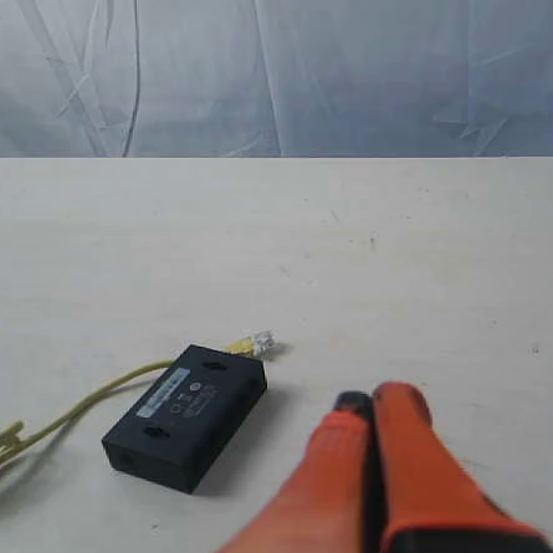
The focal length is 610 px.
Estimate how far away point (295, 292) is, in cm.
48.0
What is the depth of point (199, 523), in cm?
31.4
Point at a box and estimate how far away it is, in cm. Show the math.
Pixel: (184, 415)
Endpoints: (139, 476), (229, 353)
Size in the image = sqrt((229 - 139)^2 + (476 - 353)^2) = 152 px
Actual size: about 8.7 cm
Distance from the camera = focal length * actual size / size in the image = 610 * 8.7 / 152 = 34.9 cm
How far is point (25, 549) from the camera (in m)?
0.307
